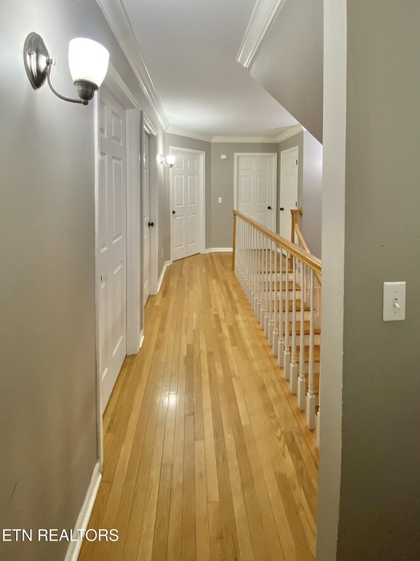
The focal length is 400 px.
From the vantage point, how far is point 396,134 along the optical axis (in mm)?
1026

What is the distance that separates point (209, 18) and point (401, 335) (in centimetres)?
237

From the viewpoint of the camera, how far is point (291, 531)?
5.49ft

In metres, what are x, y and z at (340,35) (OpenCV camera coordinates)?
(0.33, -0.61, 1.02)

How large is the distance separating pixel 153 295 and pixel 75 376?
3.61 meters

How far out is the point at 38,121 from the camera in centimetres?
116

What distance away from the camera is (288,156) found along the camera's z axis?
7438 millimetres

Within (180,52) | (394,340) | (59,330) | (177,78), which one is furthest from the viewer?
(177,78)

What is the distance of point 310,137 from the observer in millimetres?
6422

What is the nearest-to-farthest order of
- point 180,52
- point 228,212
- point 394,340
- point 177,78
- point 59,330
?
point 394,340
point 59,330
point 180,52
point 177,78
point 228,212

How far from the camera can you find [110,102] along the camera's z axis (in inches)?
102

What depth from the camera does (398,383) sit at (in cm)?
110

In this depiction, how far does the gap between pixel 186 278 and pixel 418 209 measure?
517 cm

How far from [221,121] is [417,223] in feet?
18.8

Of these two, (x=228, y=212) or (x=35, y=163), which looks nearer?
(x=35, y=163)

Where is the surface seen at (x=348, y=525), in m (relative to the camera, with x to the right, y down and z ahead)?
(0.39, 0.69, 1.14)

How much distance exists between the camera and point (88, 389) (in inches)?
70.7

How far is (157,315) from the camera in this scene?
4422 mm

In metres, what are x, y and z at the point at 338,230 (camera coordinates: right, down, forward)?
(0.34, -0.13, 1.07)

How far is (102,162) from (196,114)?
3.86 metres

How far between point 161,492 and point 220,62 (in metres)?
3.22

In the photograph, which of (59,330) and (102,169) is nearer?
(59,330)

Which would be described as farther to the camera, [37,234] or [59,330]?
[59,330]
